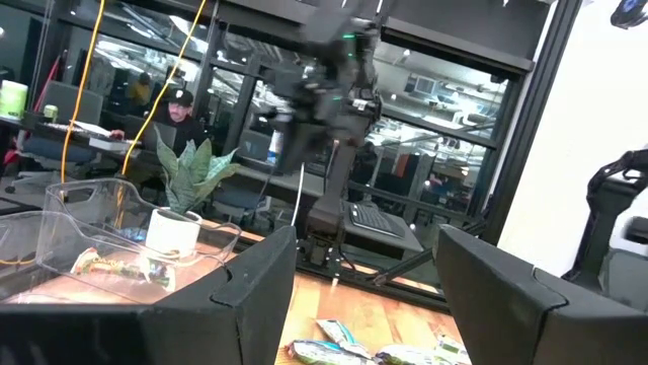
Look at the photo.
Pixel (x=348, y=268) and pixel (x=474, y=180) differ in depth, and the closer of them is pixel (x=348, y=268).
Pixel (x=348, y=89) lies at roughly nineteen inches from the camera.
Relative to the camera, pixel (x=544, y=193) sits at a depth of thirty-one inches.
